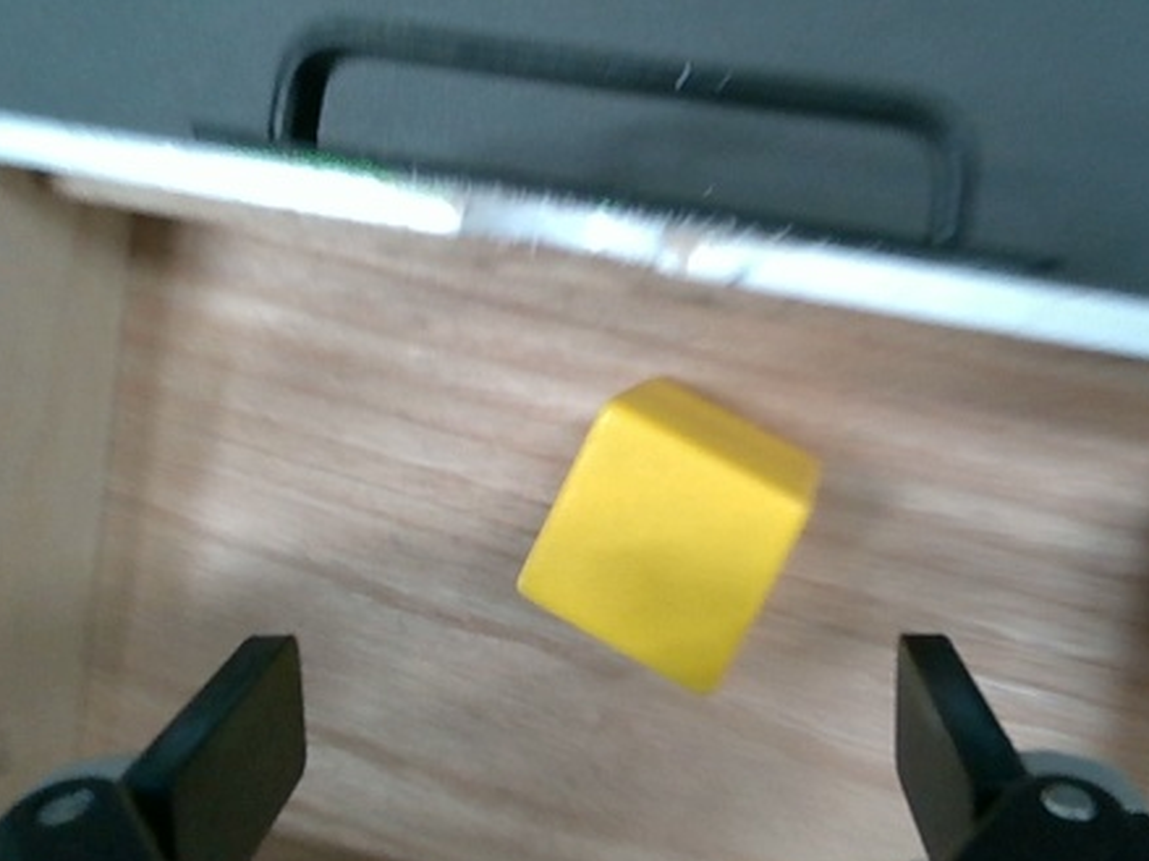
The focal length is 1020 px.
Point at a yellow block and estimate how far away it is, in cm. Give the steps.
Position in the image: (676, 519)
Opposite edges: (608, 645), (731, 414)
Apparent span = sqrt((731 - 608)**2 + (645 - 414)**2) = 262 px
Real span ~ 6.2 cm
Distance = focal length * real span / apparent span = 1020 * 6.2 / 262 = 24.1 cm
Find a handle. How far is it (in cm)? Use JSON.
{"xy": [333, 45], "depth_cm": 23.9}
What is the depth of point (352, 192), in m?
0.207
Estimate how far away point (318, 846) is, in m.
0.300
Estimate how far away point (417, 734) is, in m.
0.290
